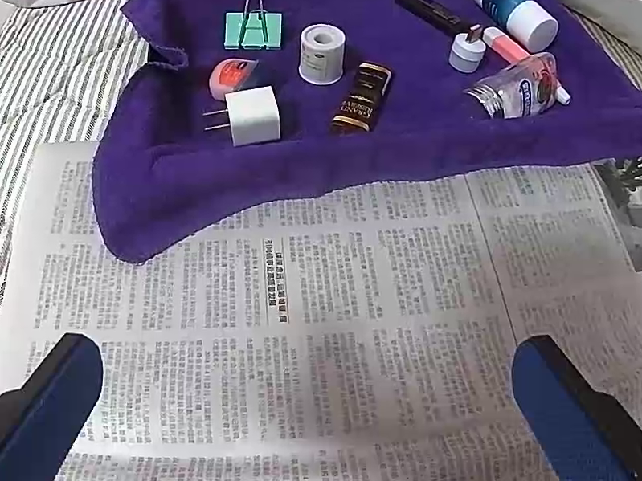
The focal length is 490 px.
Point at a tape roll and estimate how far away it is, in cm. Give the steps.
Position in the image: (321, 53)
Endpoints: (320, 86), (324, 23)
Size in the image = √((324 − 320)² + (86 − 23)²) = 63 px
Actual size ≈ 4.3 cm
Depth = focal length × actual size / size in the image = 490 × 4.3 / 63 = 33.4 cm
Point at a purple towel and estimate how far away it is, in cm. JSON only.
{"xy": [235, 188], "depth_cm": 25.8}
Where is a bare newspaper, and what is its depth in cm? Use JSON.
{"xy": [316, 405], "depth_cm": 20.8}
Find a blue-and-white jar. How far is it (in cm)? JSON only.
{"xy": [514, 9], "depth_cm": 35.1}
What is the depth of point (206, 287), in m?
0.246
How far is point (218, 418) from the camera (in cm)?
20.2
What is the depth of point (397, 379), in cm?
21.6
